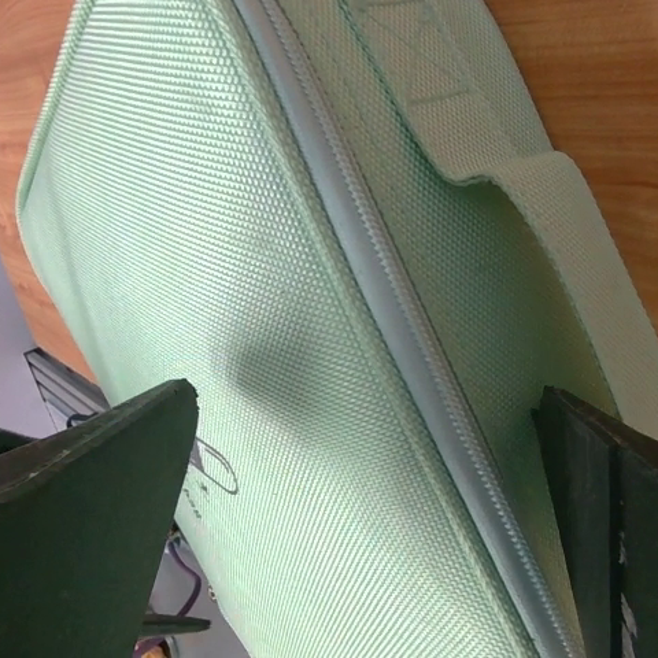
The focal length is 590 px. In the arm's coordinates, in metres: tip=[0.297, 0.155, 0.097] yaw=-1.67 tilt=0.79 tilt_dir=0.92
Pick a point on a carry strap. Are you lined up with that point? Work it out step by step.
Carry strap: pixel (443, 106)
Going straight down, the gripper lands at: (364, 396)
Gap right in the picture ~ 0.001 m
Gap up in the picture ~ 0.066 m
Picture right, in the arm's axes = (cos(yaw), sin(yaw)) = (cos(-1.67), sin(-1.67)) = (-0.099, -0.995)
Picture up, in the arm's axes = (-sin(yaw), cos(yaw)) = (0.995, -0.099)
Move = gap right * picture right + gap up * picture up = 0.001 * (-0.099, -0.995) + 0.066 * (0.995, -0.099) = (0.066, -0.008) m
New position = tip + move = (0.297, 0.155) + (0.066, -0.008) = (0.363, 0.147) m
Length of the move = sqrt(0.066**2 + (-0.008)**2) = 0.066 m
Lined up (within 0.02 m)? 0.066 >= 0.02, so no
